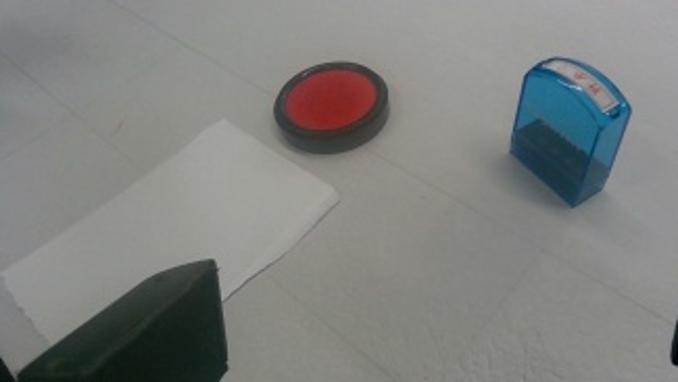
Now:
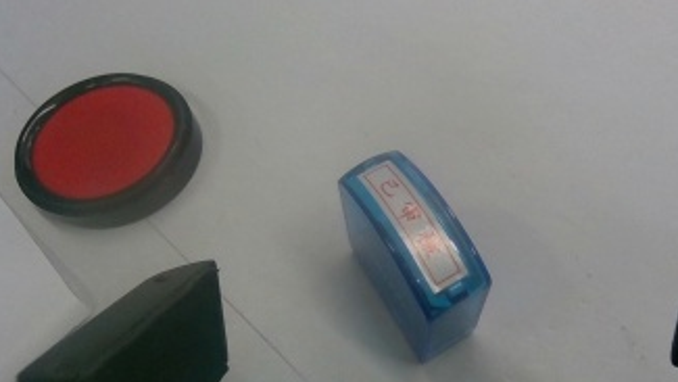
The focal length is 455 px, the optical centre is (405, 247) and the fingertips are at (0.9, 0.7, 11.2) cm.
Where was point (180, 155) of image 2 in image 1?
[382, 107]
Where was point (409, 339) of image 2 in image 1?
[562, 194]
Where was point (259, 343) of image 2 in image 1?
[458, 205]
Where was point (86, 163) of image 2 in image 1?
[324, 113]
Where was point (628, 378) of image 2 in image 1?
out of view
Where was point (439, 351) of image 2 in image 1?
[583, 199]
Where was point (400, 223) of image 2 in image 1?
[575, 81]
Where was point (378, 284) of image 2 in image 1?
[533, 163]
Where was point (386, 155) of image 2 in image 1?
[552, 58]
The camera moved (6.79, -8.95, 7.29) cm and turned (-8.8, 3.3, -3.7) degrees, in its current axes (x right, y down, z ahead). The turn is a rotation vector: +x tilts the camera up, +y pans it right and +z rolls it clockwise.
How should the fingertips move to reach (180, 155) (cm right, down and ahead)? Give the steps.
Match in image 1: (382, 107)
Lens distortion: small
Corrected for the turn = (382, 107) rotated by (8.8, -3.3, 3.7) degrees = (365, 23)
Parallax in x = 365 − 180 = 185 px
Pixels from centre = 365 − 405 = -40 px
Depth = (focal length × move right − pixels from centre × move ahead) ÷ parallax = (455 × 6.79 − (-40) × 7.29) ÷ 185 = (3089.45 − (-291.6)) ÷ 185 = 3381.05 ÷ 185 = 18.3 cm
Right of the camera = (x − centre x) × depth ÷ focal length = (180 − 405) × 18.3 ÷ 455 = -9.0 cm
Down from the camera = (y − centre y) × depth ÷ focal length = (155 − 247) × 18.3 ÷ 455 = -3.7 cm
From the fingertips = (right, down, depth) − fingertips = (-9.0, -3.7, 18.3) − (0.9, 0.7, 11.2) = (-9.9, -4.4, 7.1) cm
Between the fingers? no
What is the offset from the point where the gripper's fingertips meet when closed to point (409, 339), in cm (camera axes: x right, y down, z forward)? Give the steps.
Match in image 1: (562, 194)
Lens distortion: small
Corrected for the turn = (562, 194) rotated by (8.8, -3.3, 3.7) degrees = (543, 133)
Parallax in y = 133 − 339 = -206 px
Pixels from centre = 133 − 247 = -114 px
Depth = (focal length × move down − pixels from centre × move ahead) ÷ parallax = (455 × (-8.95) − (-114) × 7.29) ÷ (-206) = (-4072.25 − (-831.06)) ÷ (-206) = -3241.19 ÷ (-206) = 15.7 cm
Right of the camera = (x − centre x) × depth ÷ focal length = (409 − 405) × 15.7 ÷ 455 = 0.1 cm
Down from the camera = (y − centre y) × depth ÷ focal length = (339 − 247) × 15.7 ÷ 455 = 3.2 cm
From the fingertips = (right, down, depth) − fingertips = (0.1, 3.2, 15.7) − (0.9, 0.7, 11.2) = (-0.8, 2.5, 4.5) cm
Between the fingers? no
